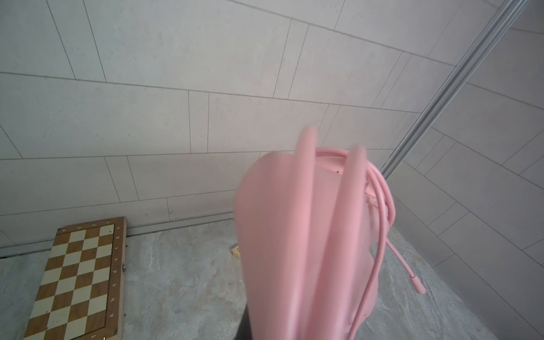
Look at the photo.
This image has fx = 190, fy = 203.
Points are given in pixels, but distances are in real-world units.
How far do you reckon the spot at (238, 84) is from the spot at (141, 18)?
16 centimeters
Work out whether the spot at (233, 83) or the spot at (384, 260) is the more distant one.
the spot at (384, 260)
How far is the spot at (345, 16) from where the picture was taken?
36 centimeters
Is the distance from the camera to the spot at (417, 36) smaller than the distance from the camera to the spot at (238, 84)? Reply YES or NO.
NO
